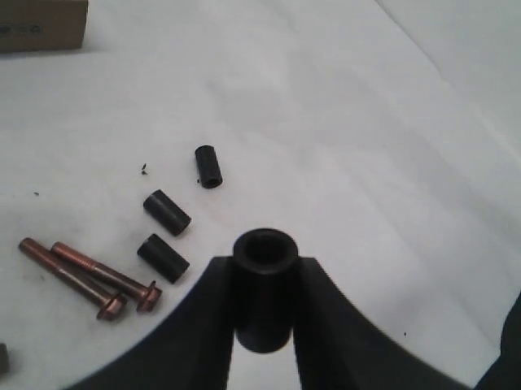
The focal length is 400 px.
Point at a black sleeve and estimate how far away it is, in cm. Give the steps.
Position in the image: (264, 305)
Edges: (265, 228), (265, 353)
Apparent size = 353 - 228 = 125 px
Physical size ~ 3.5 cm
Depth = focal length * physical size / apparent size = 400 * 3.5 / 125 = 11.2 cm
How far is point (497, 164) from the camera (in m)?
0.579
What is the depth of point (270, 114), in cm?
42.3
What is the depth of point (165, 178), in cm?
32.0
